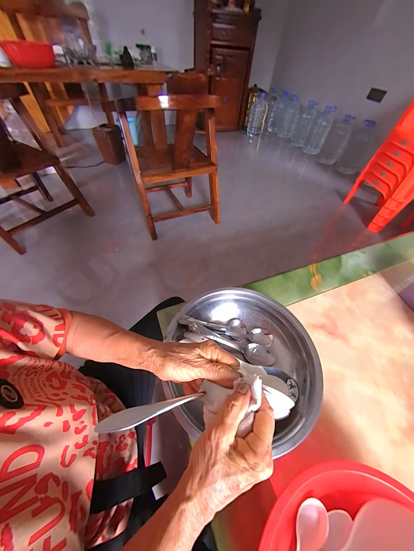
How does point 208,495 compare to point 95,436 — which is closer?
point 208,495

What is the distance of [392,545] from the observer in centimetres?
20.8

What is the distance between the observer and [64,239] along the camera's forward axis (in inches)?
59.79

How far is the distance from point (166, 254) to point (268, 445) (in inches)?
48.55

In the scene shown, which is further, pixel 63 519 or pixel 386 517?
pixel 386 517

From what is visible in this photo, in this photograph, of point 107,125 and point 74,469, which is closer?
point 74,469

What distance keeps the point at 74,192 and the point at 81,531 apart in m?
1.591

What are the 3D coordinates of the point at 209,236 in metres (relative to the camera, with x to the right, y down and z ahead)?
(0.018, -0.279, 1.358)

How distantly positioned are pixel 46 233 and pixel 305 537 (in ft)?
6.508

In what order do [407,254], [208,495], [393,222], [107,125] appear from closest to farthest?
[208,495]
[407,254]
[393,222]
[107,125]

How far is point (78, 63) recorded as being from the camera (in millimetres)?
1528

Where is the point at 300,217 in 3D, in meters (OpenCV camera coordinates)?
(0.785, -0.491, 1.594)

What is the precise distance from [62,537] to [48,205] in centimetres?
216.4

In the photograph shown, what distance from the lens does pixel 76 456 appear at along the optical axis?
0.238 metres

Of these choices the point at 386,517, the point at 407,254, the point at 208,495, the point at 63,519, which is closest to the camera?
the point at 208,495

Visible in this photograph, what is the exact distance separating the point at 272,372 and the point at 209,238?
1092mm

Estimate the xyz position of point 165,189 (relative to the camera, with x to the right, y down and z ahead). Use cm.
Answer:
(-33.5, -69.1, 152.1)

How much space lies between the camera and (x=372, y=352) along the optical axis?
401 millimetres

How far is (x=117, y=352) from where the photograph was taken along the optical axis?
27.4 cm

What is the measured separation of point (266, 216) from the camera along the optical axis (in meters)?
1.537

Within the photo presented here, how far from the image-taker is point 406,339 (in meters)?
0.426

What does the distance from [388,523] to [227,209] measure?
1521 millimetres

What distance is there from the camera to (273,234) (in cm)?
139.2
